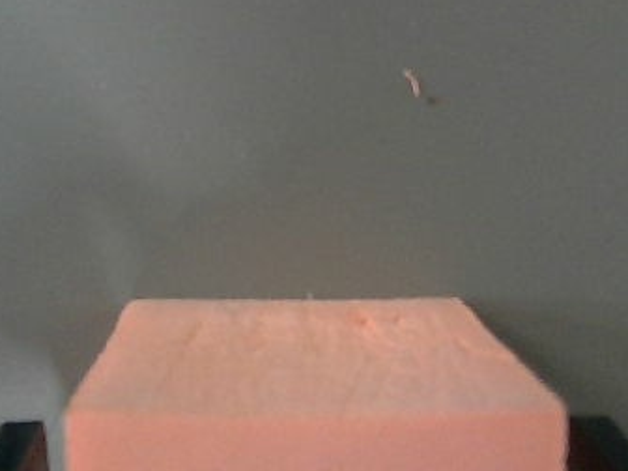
Depth of the spot at pixel column 256, row 417 from the viewer? In camera coordinates, the spot at pixel column 256, row 417 has a depth of 10.7 cm.
Estimate depth: the spot at pixel column 142, row 113. From where the picture was taken, the spot at pixel column 142, row 113 is about 16.0 cm away.
Find the distance between the spot at pixel column 135, row 120 and the camera. The depth of the spot at pixel column 135, row 120 is 16.0 cm.
From the camera's point of view, which is nearer: the spot at pixel column 357, row 359 or the spot at pixel column 38, row 45? Between the spot at pixel column 357, row 359 and the spot at pixel column 38, row 45, the lens is nearest to the spot at pixel column 357, row 359.
